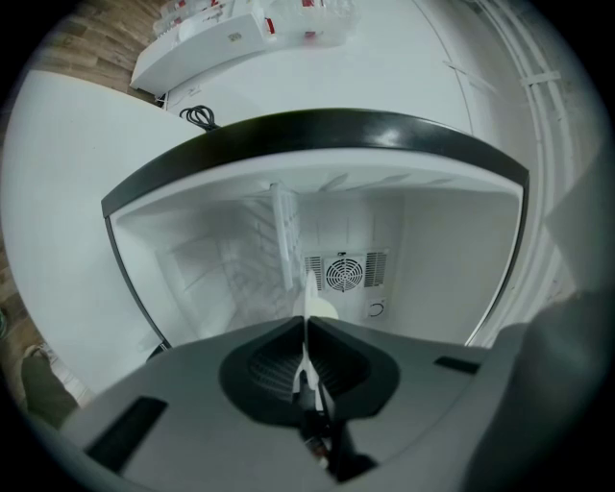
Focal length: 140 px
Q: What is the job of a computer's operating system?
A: It manages the computer's hardware and lets other programs run on it.
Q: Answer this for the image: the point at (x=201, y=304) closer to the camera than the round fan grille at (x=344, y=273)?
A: Yep
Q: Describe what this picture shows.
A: A wide-angle view from a gripper looks into an open white compartment with a dark curved rim and a round fan grille at the back, with a white surface and some clear items beyond it.
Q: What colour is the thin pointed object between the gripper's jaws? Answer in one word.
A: White
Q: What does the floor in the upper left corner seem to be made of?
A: Wood or wood-look planks
